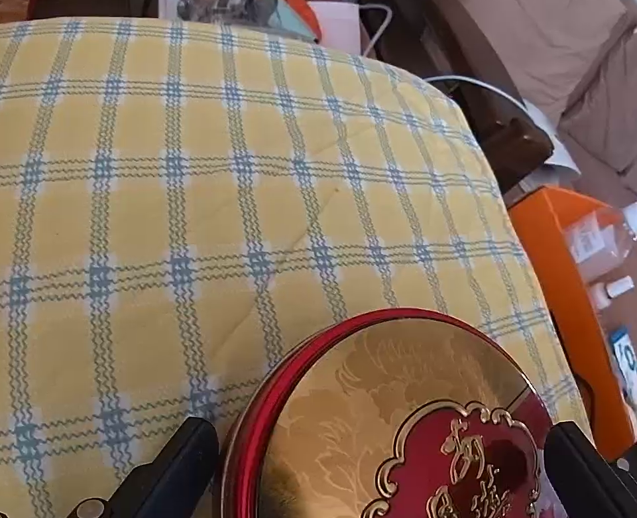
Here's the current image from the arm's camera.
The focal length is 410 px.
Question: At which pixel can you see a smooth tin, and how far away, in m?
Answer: (405, 499), 0.08 m

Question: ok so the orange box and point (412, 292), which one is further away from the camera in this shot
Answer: the orange box

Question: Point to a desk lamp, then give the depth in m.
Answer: I can't answer that: there isn't a desk lamp in the photo.

